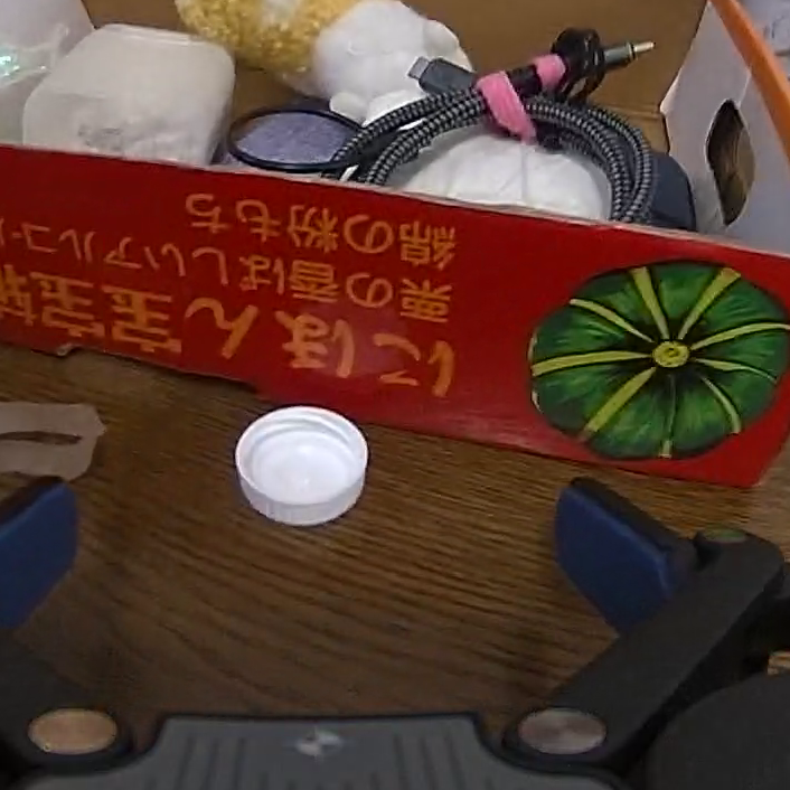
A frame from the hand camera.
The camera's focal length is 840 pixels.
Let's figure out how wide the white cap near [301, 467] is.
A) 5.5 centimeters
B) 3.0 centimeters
B

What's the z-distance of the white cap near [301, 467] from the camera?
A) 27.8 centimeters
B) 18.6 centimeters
B

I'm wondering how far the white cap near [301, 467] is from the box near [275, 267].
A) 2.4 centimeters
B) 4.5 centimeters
B

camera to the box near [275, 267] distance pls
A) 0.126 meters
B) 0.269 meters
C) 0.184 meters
C

